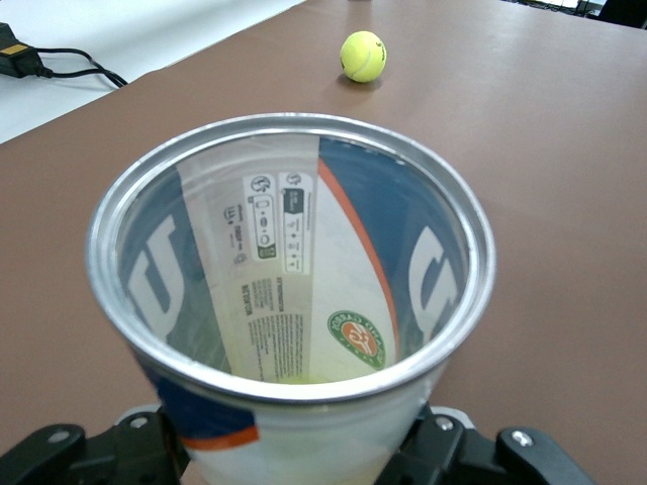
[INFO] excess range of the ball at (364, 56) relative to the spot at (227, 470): 17.5 inches.
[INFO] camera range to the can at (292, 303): 7.3 inches.
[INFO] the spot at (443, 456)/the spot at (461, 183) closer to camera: The spot at (443, 456).
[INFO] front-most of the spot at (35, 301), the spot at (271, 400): The spot at (271, 400).
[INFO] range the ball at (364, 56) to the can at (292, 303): 18.5 inches.
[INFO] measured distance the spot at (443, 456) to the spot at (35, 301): 12.7 inches.
